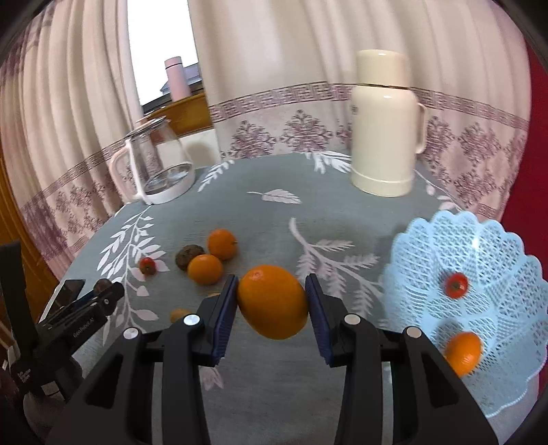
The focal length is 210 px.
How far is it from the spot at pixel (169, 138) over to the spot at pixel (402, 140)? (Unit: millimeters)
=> 469 millimeters
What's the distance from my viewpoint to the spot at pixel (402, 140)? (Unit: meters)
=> 0.264 meters
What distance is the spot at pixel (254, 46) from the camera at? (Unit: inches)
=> 15.6 inches
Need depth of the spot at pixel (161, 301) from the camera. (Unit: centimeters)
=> 22.5 centimeters
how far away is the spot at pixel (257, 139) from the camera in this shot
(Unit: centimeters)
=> 56.2 centimeters
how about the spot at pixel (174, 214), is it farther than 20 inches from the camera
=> No
